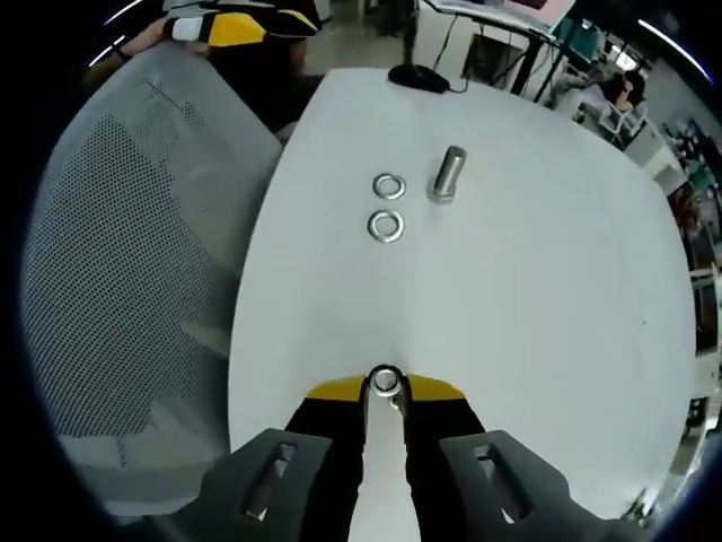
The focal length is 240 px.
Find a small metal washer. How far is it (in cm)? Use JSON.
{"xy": [385, 237], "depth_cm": 22.8}
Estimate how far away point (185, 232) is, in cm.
17.2
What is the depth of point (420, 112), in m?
0.30
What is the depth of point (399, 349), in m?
0.20
